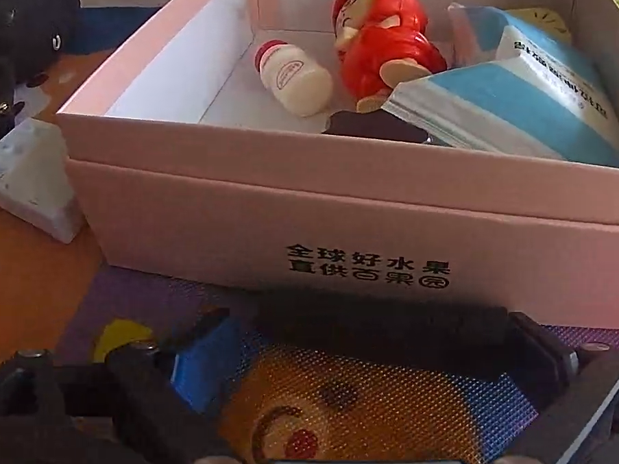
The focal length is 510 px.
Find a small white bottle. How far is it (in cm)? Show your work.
Pixel: (293, 77)
Edges: (273, 96), (312, 57)
Apparent size = √((312 − 273)² + (96 − 57)²) = 55 px
True size ≈ 2.6 cm
Distance from the camera = focal length × true size ÷ apparent size = 510 × 2.6 ÷ 55 = 24.1 cm
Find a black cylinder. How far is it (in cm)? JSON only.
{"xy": [382, 325], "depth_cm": 14.0}
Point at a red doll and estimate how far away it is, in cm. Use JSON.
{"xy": [382, 36], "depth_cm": 21.8}
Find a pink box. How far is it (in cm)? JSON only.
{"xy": [389, 227], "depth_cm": 13.6}
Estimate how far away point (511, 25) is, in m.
0.192
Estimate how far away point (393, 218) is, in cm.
13.3
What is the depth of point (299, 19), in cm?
29.4
